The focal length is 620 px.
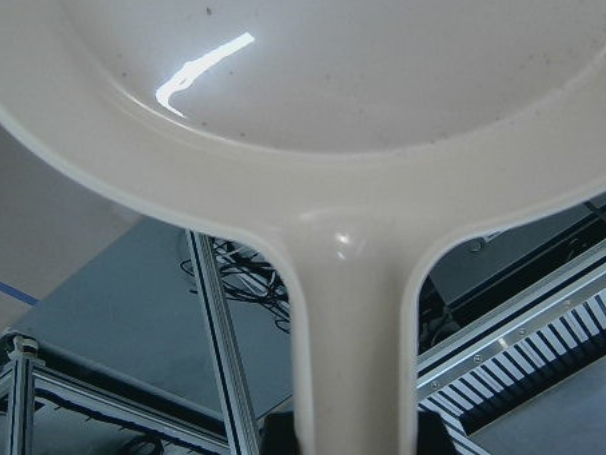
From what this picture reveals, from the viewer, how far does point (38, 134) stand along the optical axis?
155mm

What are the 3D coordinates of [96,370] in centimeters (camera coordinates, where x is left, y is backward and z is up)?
(67.2, -202.7, -46.6)

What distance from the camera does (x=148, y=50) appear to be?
0.211m

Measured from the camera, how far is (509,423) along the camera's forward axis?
2.975 feet

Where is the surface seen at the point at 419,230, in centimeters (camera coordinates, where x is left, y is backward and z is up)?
(-3.2, -16.9, -0.1)

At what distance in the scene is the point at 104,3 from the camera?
207 mm

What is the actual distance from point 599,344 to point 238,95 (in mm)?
811

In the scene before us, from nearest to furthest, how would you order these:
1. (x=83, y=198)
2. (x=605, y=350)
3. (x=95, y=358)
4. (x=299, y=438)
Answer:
(x=299, y=438) → (x=83, y=198) → (x=605, y=350) → (x=95, y=358)

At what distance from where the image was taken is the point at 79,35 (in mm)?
205

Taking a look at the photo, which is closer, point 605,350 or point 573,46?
point 573,46

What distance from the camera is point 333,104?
0.216 m

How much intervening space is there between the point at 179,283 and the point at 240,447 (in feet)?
2.707

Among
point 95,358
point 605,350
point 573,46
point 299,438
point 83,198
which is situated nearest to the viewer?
point 299,438

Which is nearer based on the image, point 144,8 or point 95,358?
point 144,8

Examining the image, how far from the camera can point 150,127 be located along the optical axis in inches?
8.21

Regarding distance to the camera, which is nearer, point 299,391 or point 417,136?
point 299,391

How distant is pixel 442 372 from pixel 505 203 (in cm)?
71.0

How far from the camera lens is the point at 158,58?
0.212 meters

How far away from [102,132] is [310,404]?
0.098 metres

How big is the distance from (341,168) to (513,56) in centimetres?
6.9

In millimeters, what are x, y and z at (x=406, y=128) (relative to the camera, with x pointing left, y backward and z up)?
(-36, -214, 34)

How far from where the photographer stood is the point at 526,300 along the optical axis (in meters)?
0.812

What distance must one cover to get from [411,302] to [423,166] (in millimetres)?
60
